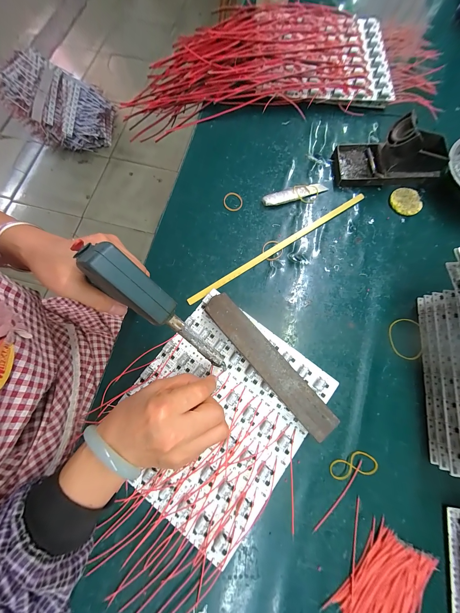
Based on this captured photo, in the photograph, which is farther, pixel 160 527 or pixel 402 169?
pixel 402 169

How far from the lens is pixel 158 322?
196mm

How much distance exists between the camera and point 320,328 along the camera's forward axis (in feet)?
0.96

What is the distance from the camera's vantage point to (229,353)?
281mm

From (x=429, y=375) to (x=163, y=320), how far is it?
331 mm

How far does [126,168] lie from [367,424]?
155.9cm

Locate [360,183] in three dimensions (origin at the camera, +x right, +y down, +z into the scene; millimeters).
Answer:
(206, -194, 341)

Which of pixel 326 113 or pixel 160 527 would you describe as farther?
pixel 326 113

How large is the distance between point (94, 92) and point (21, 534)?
5.816 feet

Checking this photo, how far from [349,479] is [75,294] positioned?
0.36 meters

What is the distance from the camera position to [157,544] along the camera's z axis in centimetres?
23.2

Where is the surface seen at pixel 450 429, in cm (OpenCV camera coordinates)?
(24.5, 13.7, 24.1)

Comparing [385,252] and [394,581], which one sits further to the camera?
[385,252]

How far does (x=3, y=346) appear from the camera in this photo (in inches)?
6.93

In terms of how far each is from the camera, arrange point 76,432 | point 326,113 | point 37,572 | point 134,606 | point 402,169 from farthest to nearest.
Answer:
1. point 326,113
2. point 402,169
3. point 76,432
4. point 134,606
5. point 37,572

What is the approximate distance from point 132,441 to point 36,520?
10.0 cm

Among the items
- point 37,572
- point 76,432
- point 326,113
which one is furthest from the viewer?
point 326,113

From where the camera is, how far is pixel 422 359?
0.28 metres

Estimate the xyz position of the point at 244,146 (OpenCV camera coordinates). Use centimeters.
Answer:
(2.5, -27.0, 36.3)

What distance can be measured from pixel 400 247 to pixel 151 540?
0.49 m

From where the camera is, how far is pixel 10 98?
106.2 cm

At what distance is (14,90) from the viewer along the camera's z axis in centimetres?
105.7

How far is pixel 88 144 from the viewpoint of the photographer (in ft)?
4.08
